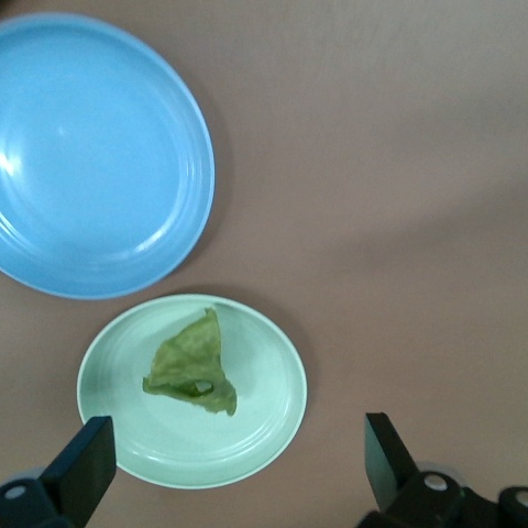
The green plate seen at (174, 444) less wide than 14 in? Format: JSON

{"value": true}

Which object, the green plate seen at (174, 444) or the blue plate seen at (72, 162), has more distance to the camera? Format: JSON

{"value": "green plate"}

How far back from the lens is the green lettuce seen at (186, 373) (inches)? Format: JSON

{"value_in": 12.7}

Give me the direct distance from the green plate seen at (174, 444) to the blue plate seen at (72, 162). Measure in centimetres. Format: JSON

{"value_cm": 26.9}

